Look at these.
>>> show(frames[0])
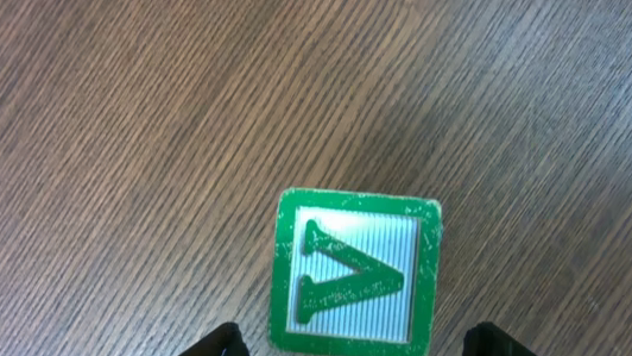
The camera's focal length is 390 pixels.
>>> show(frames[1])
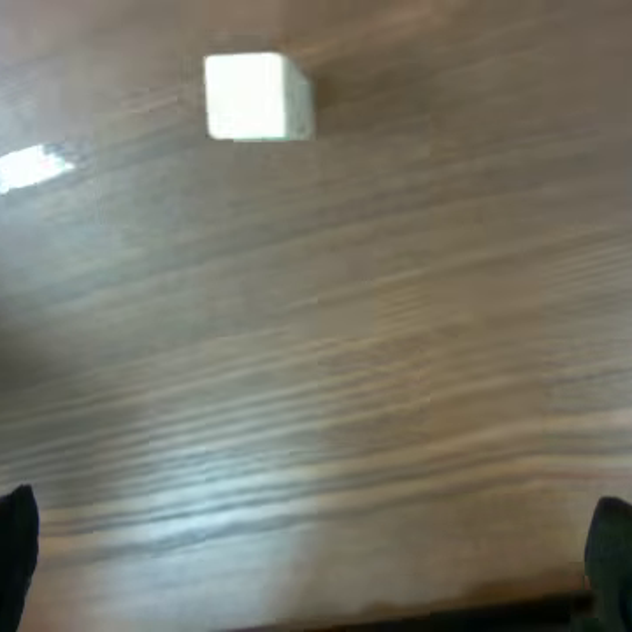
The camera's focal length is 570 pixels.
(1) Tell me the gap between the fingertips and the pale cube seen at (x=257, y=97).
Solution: Straight-line range from the fingertips to the pale cube seen at (x=257, y=97): 6.8 inches.
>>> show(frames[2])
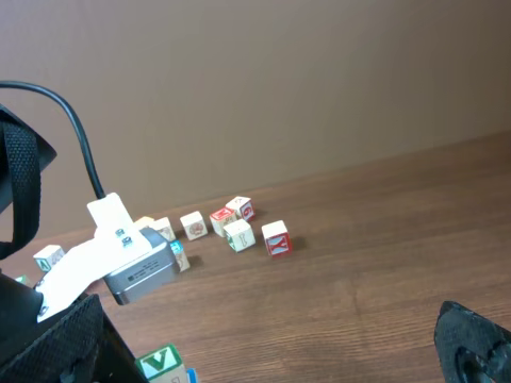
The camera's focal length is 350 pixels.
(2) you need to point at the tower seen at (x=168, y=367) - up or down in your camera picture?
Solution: For pointing at the tower seen at (x=168, y=367), the required shift in the wrist image is down.
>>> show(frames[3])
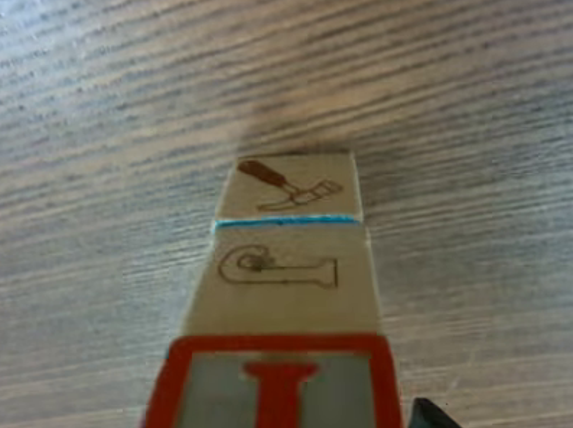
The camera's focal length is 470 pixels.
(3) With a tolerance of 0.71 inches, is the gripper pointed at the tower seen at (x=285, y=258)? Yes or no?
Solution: No
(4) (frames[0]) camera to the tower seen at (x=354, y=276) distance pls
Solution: The depth of the tower seen at (x=354, y=276) is 2.7 inches.
